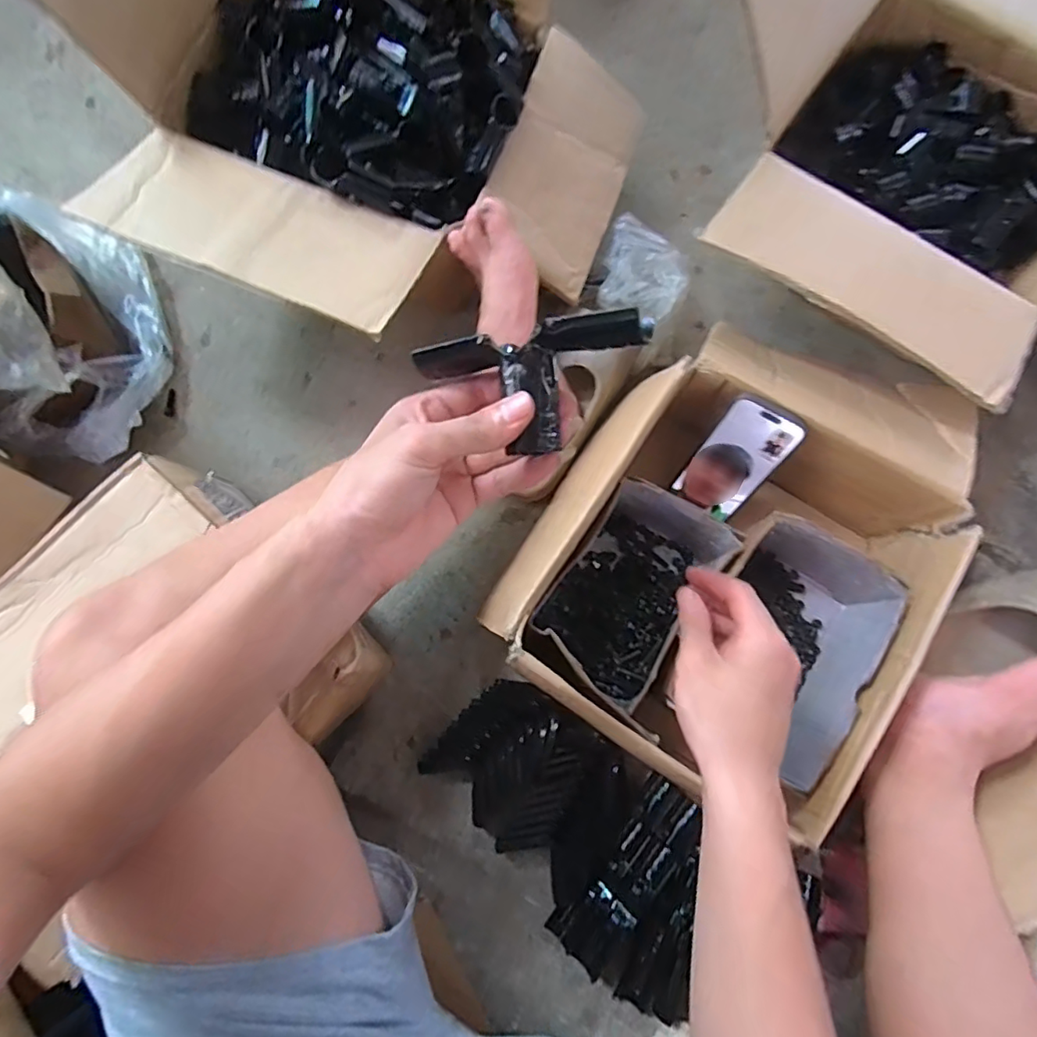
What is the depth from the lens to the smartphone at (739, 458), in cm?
54.8
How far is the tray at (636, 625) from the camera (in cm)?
53.8
